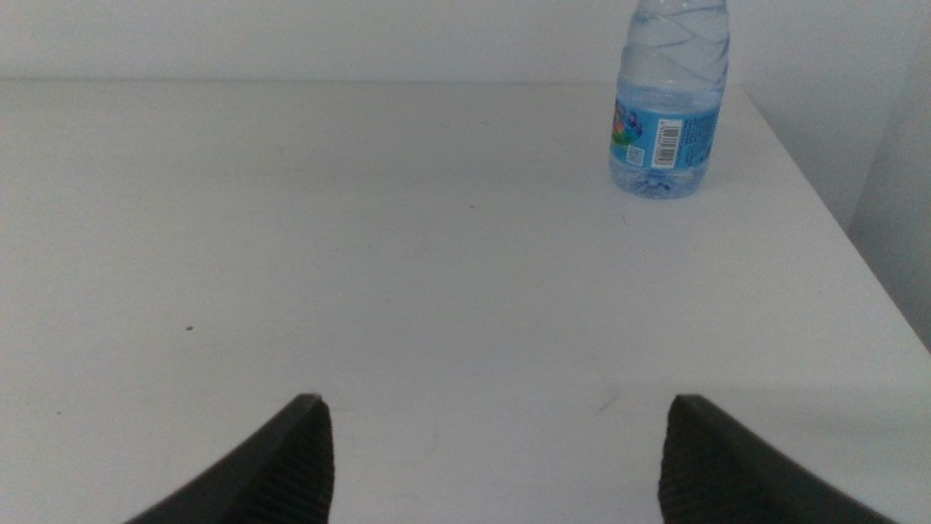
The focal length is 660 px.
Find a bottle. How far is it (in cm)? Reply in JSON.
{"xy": [674, 58], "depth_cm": 38.9}
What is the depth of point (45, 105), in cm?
57.2
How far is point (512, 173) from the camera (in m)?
0.48
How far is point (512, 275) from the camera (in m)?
0.38
